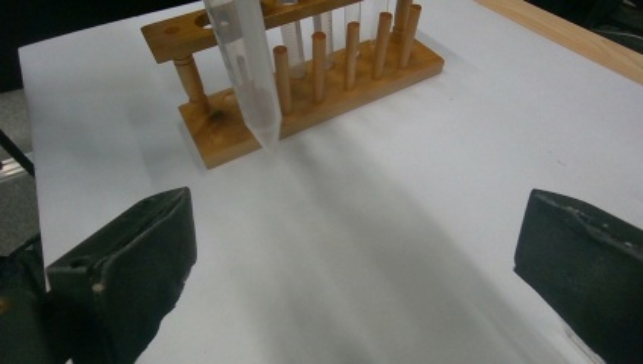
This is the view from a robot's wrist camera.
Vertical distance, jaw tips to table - 103 millimeters
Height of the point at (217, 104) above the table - 16 millimeters
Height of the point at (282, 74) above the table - 55 millimeters
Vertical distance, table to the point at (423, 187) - 0 millimeters
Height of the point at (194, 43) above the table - 82 millimeters
